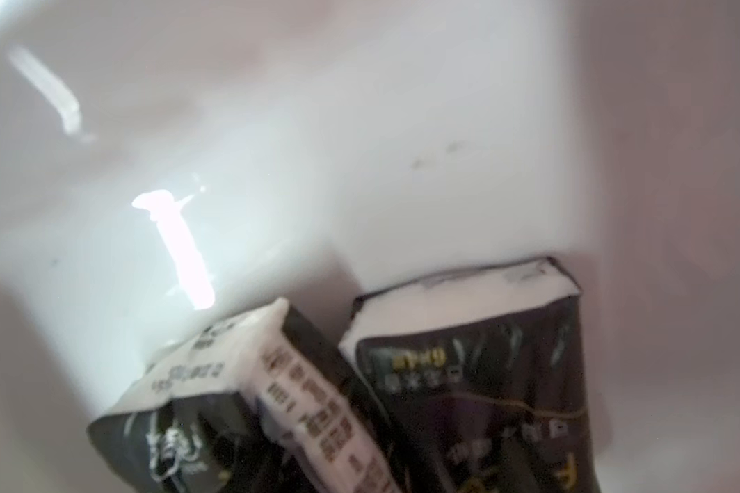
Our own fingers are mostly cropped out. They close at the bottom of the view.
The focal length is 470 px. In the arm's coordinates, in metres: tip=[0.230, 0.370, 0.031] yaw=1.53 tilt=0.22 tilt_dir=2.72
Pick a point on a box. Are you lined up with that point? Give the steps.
Box: at (384, 11)
Where the gripper would land: (393, 470)
Error right in the image ≈ -0.001 m
Error up in the image ≈ 0.084 m
Image right, in the arm's axes = (cos(yaw), sin(yaw)) = (cos(1.53), sin(1.53)) = (0.041, 0.999)
Image up, in the arm's axes = (-sin(yaw), cos(yaw)) = (-0.999, 0.041)
Move = error right × image right + error up × image up = -0.001 × (0.041, 0.999) + 0.084 × (-0.999, 0.041) = (-0.084, 0.002) m
Target = tip + move = (0.230, 0.370) + (-0.084, 0.002) = (0.146, 0.372) m
Distance to move = √((-0.084)² + 0.002²) = 0.084 m
Lined up (within 0.02 m)? 0.084 ≥ 0.02, so no
